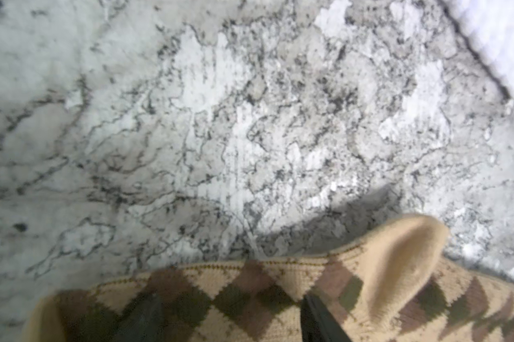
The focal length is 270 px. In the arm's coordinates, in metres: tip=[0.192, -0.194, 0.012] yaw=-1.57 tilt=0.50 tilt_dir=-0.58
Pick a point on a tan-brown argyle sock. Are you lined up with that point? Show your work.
Tan-brown argyle sock: at (249, 327)
Spot straight below the gripper: (225, 307)
Error right in the image ≈ 0.009 m
Error up in the image ≈ -0.008 m
Image right, in the arm's axes = (cos(yaw), sin(yaw)) = (cos(-1.57), sin(-1.57)) = (0.001, -1.000)
Image up, in the arm's axes = (-sin(yaw), cos(yaw)) = (1.000, 0.001)
Move = error right × image right + error up × image up = 0.009 × (0.001, -1.000) + (-0.008) × (1.000, 0.001) = (-0.008, -0.009) m
Target = tip + move = (0.192, -0.194) + (-0.008, -0.009) = (0.184, -0.203) m
Distance to move = √((-0.008)² + (-0.009)²) = 0.012 m
Lined up (within 0.02 m)? 0.012 < 0.02, so yes
